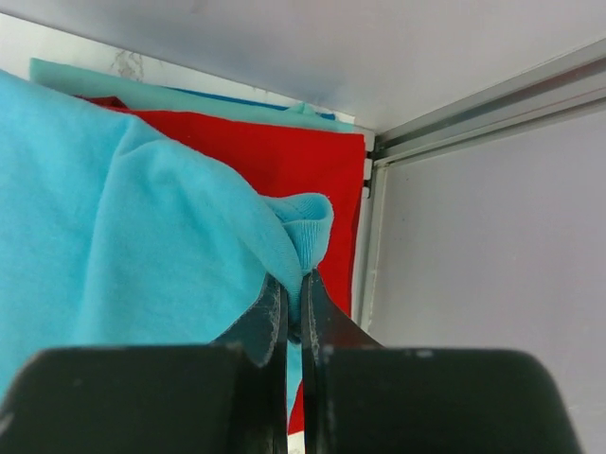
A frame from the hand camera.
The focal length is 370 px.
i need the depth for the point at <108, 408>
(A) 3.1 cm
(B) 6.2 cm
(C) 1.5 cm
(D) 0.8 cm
A
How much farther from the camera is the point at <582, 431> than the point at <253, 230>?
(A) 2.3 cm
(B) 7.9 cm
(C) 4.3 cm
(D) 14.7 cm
B
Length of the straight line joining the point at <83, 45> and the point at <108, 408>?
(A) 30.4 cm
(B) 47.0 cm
A
